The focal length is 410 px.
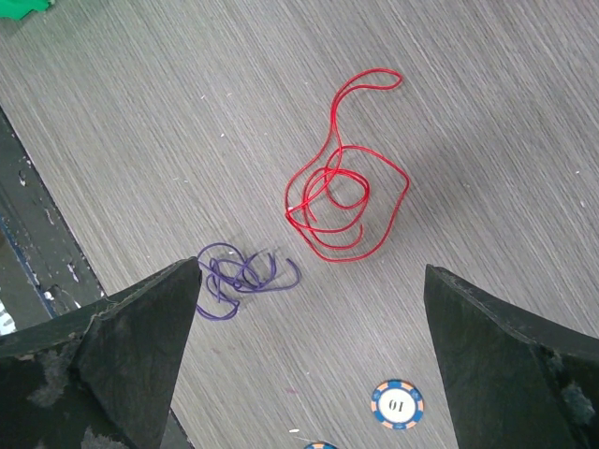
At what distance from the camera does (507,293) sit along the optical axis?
11.19 inches

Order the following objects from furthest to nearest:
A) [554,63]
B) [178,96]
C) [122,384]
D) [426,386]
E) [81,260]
[81,260] > [178,96] > [426,386] > [554,63] > [122,384]

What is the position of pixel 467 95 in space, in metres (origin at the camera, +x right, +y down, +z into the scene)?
(0.118, -0.090, 0.277)

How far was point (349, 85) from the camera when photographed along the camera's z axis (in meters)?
0.298

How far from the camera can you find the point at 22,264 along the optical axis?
1.280ft

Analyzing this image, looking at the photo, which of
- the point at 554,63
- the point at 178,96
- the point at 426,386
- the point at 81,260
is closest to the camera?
the point at 554,63

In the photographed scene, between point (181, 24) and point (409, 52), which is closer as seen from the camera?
point (409, 52)

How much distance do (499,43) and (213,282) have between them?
0.921ft

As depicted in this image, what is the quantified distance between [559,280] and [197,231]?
279mm

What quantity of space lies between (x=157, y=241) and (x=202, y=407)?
152 millimetres

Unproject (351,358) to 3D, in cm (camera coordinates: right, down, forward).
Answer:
(4.2, 10.7, 32.0)

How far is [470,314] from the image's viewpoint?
0.103 m

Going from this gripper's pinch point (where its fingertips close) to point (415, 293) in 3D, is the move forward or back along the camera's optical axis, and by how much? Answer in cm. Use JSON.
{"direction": "forward", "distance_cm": 15.2}

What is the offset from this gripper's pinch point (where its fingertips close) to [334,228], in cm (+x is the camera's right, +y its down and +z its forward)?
(2.4, -1.4, 16.3)

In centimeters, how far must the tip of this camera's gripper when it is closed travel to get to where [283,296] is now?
18.5

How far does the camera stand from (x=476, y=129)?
0.911 feet

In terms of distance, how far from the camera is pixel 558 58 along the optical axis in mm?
260

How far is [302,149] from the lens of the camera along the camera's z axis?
0.312 m

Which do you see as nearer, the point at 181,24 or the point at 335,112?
the point at 335,112

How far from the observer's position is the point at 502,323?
0.287ft

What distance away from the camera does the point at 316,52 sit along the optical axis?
11.86 inches

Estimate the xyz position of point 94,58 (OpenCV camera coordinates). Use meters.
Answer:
(-0.174, -0.142, 0.351)

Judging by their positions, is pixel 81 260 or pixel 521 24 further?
pixel 81 260

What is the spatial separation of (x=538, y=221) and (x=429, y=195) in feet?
0.251

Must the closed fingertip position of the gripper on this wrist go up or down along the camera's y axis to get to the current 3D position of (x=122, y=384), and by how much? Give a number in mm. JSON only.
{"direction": "down", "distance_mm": 20}

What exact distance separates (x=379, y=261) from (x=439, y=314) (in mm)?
177

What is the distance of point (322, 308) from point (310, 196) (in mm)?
89
